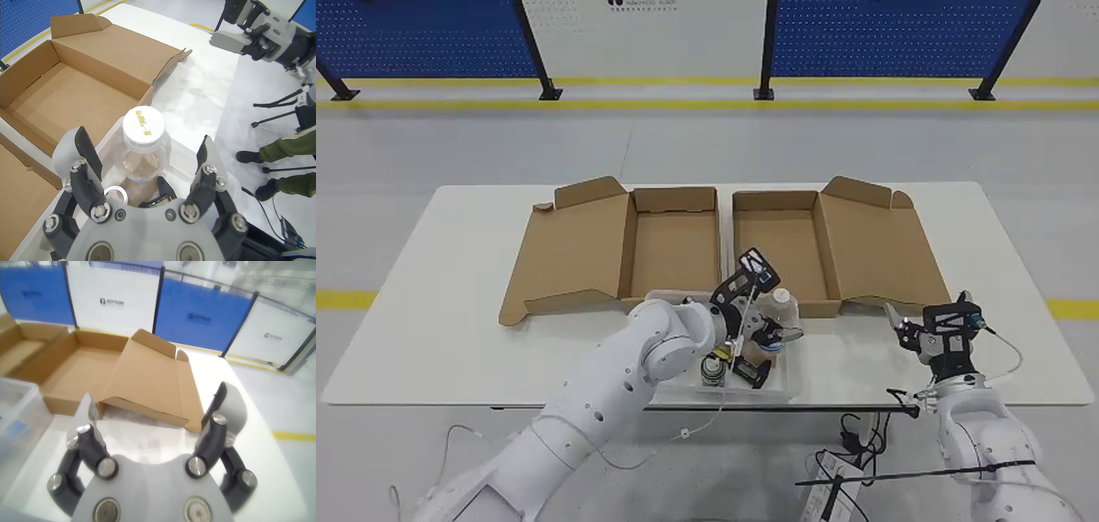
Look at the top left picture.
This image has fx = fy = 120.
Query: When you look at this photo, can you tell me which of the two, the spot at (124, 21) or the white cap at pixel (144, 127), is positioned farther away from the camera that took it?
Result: The spot at (124, 21).
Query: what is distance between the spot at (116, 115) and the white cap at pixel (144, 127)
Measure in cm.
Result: 21.3 centimeters.
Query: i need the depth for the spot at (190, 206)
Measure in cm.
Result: 6.0 centimeters.
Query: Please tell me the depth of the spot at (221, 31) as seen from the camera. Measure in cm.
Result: 15.1 centimeters.
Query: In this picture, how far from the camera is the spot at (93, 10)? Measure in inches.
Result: 82.0 inches.
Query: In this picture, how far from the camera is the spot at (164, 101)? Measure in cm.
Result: 31.7 centimeters.
